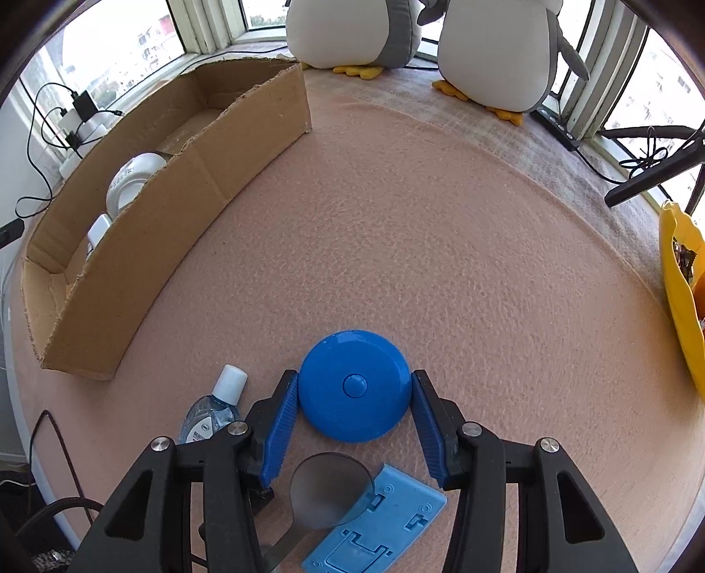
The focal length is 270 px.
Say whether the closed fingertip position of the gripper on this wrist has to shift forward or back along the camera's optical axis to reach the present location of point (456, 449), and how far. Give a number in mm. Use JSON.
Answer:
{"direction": "back", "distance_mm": 59}

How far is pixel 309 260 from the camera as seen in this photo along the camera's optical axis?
0.147 m

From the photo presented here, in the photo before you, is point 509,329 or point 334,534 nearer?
point 334,534

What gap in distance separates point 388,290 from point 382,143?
0.400ft

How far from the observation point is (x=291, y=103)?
147 mm

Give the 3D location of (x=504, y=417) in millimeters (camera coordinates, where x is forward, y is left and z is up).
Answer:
(115, -77, -56)

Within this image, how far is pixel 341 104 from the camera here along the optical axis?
20.1 cm

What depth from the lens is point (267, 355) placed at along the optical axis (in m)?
0.130

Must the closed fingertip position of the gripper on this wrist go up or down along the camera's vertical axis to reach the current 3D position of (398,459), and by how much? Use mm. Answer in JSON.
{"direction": "down", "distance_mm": 35}

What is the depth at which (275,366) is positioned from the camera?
12.8 centimetres

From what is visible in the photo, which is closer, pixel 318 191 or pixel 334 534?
pixel 334 534

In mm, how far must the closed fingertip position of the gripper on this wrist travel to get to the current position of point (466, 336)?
60

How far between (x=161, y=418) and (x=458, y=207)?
0.223 meters

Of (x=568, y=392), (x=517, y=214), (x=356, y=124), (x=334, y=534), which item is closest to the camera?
(x=334, y=534)

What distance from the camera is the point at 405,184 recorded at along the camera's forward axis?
16.4 cm

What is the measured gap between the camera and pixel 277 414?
8.6cm

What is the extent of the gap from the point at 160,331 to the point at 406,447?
0.154m

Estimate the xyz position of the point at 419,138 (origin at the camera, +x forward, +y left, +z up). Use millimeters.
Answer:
(181, -51, 133)

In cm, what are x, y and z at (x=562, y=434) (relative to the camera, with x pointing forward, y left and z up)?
(10.8, -11.9, -7.3)

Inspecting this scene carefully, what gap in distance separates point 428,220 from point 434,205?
0.014 meters

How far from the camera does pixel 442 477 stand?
6.5cm

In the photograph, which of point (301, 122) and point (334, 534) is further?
point (301, 122)

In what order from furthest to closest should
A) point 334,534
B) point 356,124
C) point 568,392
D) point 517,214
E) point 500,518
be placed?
point 356,124 → point 517,214 → point 568,392 → point 334,534 → point 500,518

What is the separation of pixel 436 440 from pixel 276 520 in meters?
0.096

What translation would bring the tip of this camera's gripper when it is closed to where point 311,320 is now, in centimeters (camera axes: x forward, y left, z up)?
(0.6, 2.2, 3.0)

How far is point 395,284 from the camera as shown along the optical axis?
5.53 inches

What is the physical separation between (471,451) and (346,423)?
5.5cm
